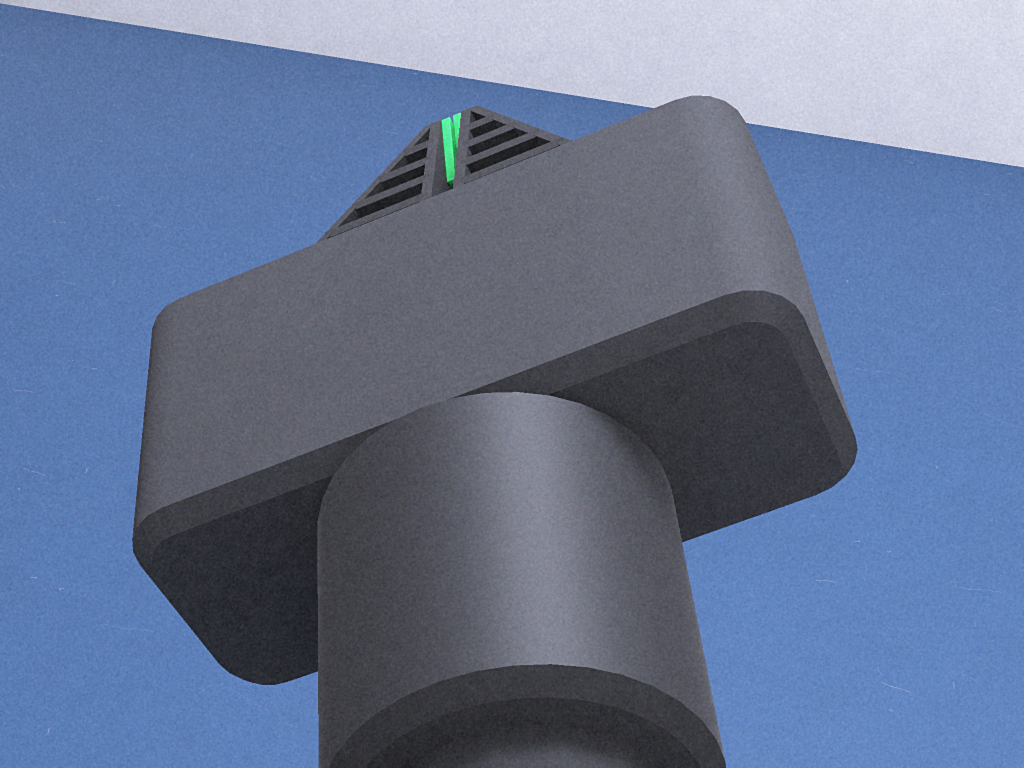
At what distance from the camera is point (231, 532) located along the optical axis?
1.065 feet

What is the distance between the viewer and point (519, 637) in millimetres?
268

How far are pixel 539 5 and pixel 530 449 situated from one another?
2.35 m

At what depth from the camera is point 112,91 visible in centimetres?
263.4

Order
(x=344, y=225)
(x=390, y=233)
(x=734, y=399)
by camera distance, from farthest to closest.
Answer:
(x=344, y=225) → (x=390, y=233) → (x=734, y=399)

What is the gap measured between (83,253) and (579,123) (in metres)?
0.67

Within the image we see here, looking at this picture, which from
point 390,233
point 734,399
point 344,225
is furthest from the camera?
point 344,225

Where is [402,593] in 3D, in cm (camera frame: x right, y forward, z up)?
(-1.5, 28.0, -2.9)

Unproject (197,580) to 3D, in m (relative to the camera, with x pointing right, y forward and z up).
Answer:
(-0.051, 0.331, -0.032)

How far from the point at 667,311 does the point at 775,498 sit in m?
0.04

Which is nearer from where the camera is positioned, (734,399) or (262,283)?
(734,399)

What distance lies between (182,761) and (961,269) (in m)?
1.10

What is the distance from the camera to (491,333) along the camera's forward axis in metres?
0.32

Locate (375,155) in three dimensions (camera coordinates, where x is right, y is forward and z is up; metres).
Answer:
(-0.166, 2.485, 0.278)

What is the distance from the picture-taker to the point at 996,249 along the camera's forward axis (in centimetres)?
230.2

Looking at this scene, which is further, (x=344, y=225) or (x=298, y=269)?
(x=344, y=225)

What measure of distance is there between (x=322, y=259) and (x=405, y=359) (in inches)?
1.51

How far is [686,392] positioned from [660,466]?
13mm

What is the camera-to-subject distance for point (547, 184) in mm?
345

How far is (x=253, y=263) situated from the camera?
224.8cm

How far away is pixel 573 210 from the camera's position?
0.34m

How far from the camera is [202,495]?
32.3 centimetres

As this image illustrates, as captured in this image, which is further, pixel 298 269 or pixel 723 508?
pixel 298 269
